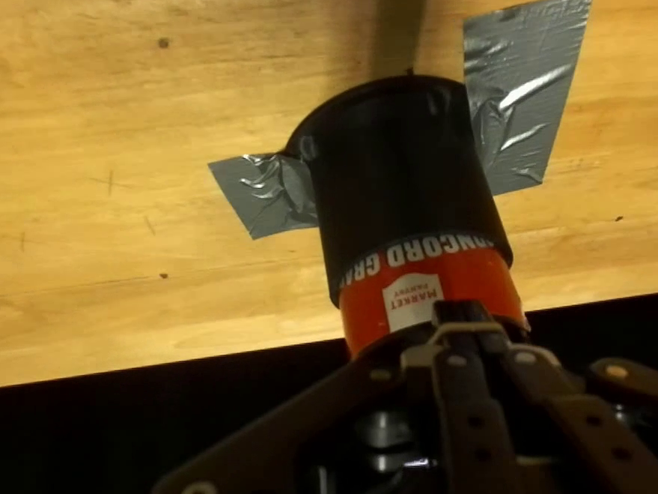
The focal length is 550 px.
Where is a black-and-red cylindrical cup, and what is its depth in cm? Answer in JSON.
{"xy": [413, 207], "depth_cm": 20.9}
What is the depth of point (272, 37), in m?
0.199
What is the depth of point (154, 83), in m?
0.209
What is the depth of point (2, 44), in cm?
18.3
